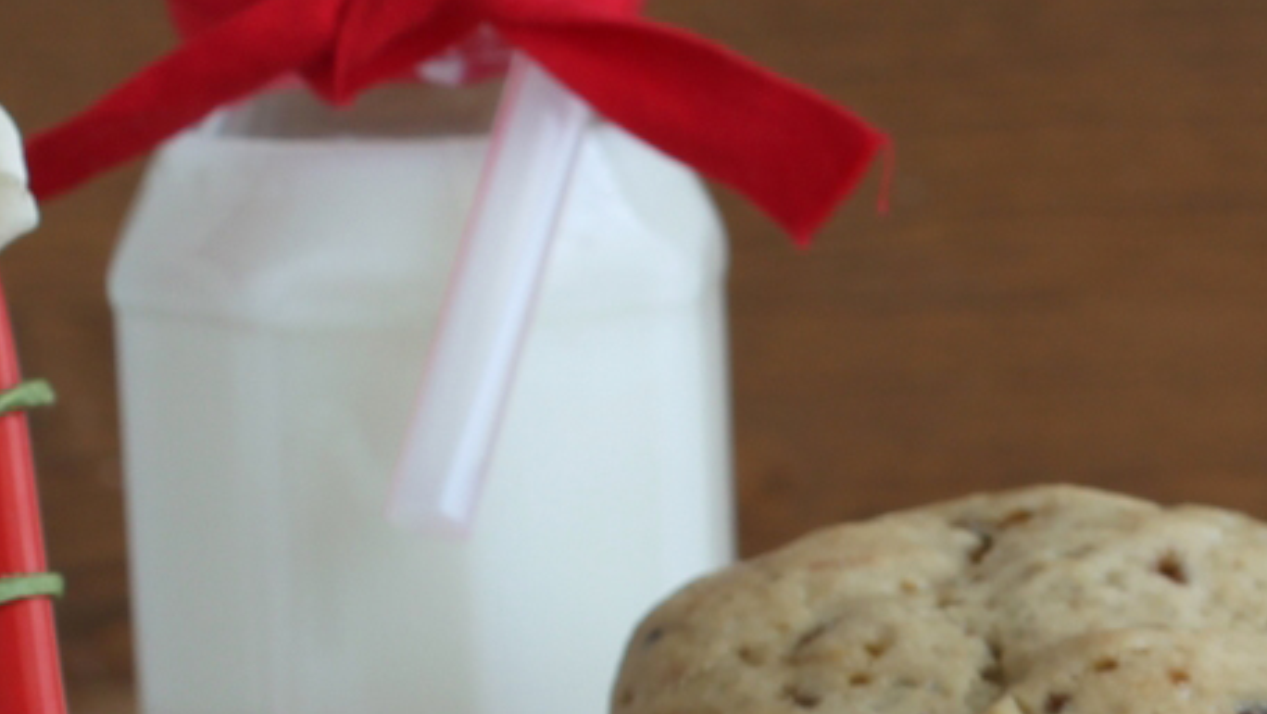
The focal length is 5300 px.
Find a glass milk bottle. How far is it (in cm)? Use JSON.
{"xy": [368, 604], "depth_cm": 53.1}
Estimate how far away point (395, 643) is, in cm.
53.2
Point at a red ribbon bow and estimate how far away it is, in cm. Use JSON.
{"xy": [434, 18], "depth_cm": 50.8}
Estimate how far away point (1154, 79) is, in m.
0.72
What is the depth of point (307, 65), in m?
0.51
